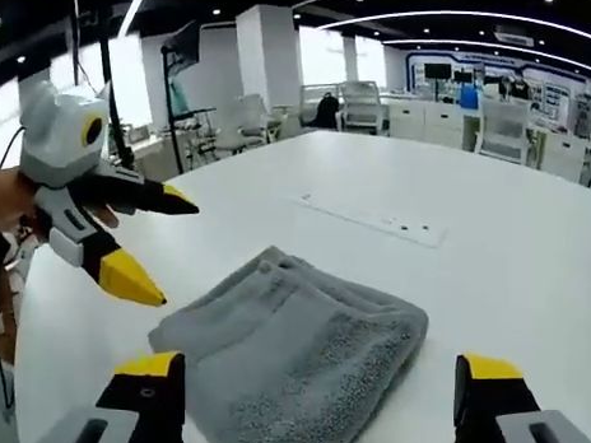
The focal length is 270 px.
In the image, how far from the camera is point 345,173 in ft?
2.002

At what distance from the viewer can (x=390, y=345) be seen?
16.6 centimetres

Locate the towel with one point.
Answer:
(298, 355)

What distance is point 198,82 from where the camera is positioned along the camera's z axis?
416.8cm

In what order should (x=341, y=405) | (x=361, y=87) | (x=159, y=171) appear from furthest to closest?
1. (x=361, y=87)
2. (x=159, y=171)
3. (x=341, y=405)

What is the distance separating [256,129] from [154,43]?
9.451 ft

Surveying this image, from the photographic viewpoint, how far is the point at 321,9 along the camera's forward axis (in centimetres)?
420.0

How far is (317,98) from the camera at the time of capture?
9.447 feet

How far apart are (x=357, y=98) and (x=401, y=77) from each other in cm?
463.8

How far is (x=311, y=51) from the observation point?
494.2 centimetres

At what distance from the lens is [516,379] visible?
0.191 feet

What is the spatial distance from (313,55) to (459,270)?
5979 millimetres

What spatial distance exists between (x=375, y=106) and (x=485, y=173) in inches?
91.95

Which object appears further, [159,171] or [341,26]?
[341,26]

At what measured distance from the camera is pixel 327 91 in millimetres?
2785

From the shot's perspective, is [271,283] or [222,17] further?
[222,17]

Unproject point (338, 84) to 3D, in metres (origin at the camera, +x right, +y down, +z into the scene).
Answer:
(0.451, -1.530, 2.708)

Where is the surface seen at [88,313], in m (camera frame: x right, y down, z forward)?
(-0.288, 0.119, 0.274)
